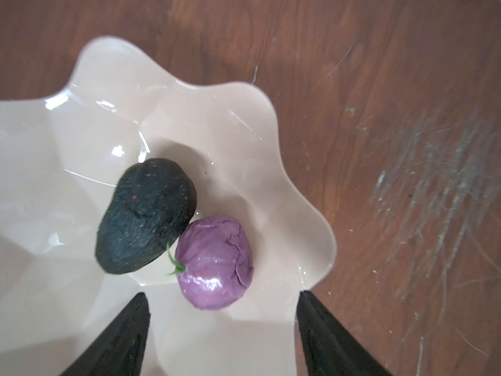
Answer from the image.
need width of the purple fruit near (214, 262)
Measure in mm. about 46 mm
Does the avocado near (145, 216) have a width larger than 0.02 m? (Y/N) Y
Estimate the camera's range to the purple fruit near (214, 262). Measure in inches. about 5.1 in
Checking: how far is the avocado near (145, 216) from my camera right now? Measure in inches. about 5.3 in
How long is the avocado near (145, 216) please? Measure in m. about 0.083 m
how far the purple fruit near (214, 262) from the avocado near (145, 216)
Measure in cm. about 5.1 cm
